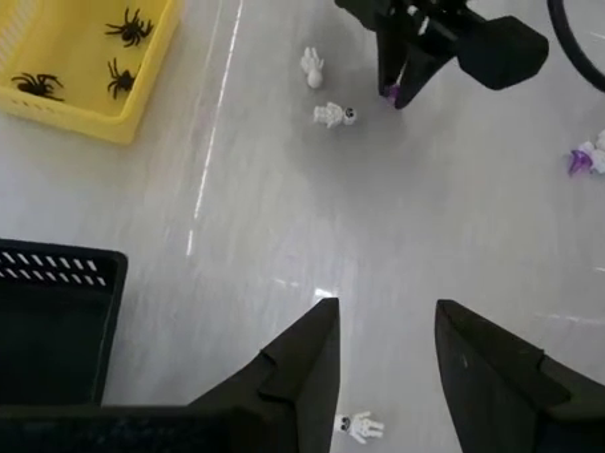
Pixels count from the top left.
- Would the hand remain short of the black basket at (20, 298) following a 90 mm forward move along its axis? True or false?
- true
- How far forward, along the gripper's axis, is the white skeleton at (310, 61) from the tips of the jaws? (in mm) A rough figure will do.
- ~290 mm
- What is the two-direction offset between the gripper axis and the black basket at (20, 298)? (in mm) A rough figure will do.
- 211 mm left; 64 mm down
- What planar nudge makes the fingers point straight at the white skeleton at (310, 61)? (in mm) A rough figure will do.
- 45 mm left; 76 mm up
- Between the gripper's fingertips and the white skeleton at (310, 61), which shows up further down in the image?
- the gripper's fingertips
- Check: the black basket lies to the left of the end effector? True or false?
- true
